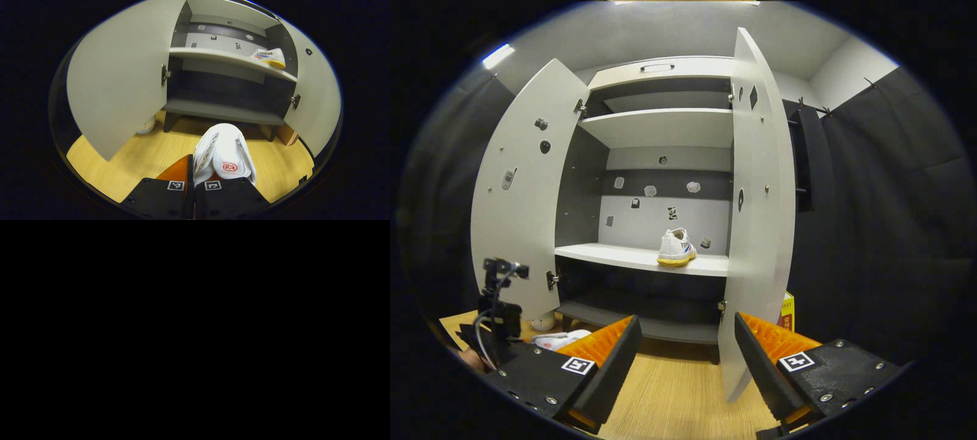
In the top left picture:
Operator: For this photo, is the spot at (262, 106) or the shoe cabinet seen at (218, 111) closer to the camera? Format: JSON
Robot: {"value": "shoe cabinet seen at (218, 111)"}
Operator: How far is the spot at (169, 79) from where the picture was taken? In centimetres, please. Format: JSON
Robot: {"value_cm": 29.7}
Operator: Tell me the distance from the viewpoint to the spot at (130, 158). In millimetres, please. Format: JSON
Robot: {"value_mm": 227}
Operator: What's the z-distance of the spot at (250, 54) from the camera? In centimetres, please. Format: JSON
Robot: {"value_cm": 37.9}
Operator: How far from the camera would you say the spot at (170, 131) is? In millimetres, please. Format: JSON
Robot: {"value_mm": 363}
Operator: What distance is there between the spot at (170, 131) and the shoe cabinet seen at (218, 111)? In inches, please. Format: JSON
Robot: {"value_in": 8.0}
